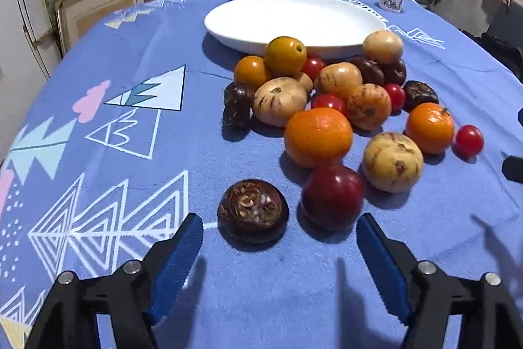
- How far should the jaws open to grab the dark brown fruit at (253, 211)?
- 42 mm
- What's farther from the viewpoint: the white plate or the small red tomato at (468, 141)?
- the white plate
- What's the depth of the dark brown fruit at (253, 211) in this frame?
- 140 mm
